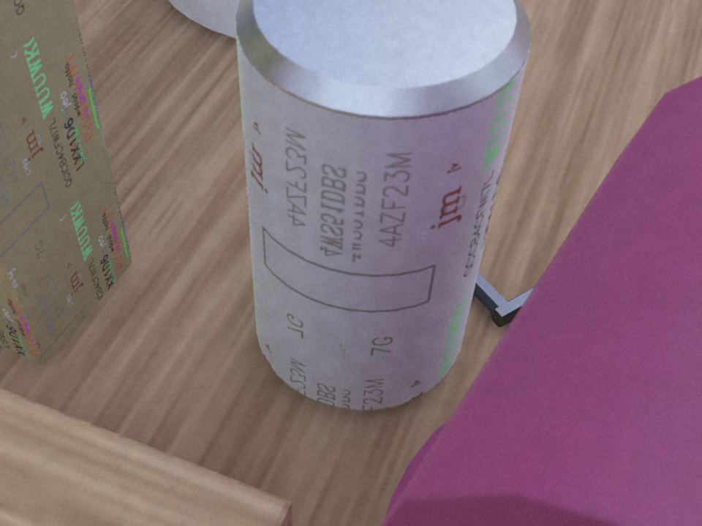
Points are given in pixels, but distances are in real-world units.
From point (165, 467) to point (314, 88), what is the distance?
0.342 feet

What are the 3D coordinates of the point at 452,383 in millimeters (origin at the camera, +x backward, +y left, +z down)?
(-281, -31, 38)

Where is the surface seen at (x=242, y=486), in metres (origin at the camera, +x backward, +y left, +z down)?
(-0.225, 0.027, 0.055)

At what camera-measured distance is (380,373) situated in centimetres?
25.4

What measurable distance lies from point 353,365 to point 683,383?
14.7 centimetres

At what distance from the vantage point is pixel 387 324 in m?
0.236

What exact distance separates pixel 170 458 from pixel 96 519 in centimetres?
2.3

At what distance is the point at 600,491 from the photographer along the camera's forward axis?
102 millimetres

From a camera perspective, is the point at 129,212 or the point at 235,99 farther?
the point at 235,99

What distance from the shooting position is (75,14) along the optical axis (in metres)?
0.231

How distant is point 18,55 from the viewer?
21.7cm

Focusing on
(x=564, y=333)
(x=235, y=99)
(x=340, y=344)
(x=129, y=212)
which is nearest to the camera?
(x=564, y=333)

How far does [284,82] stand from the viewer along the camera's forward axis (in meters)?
0.186

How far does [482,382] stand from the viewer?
135 millimetres

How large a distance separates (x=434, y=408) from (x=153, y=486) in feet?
0.298

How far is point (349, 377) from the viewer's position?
0.255 metres

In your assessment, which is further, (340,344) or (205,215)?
(205,215)

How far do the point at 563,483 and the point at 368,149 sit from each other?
10.0 centimetres

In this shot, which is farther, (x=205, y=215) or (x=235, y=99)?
(x=235, y=99)

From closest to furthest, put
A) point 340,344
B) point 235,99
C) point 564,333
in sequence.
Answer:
point 564,333 → point 340,344 → point 235,99

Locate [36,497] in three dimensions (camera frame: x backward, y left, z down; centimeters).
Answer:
(-22.1, 7.6, 5.7)

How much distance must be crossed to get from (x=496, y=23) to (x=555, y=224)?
0.464 feet

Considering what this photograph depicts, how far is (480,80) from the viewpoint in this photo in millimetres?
186
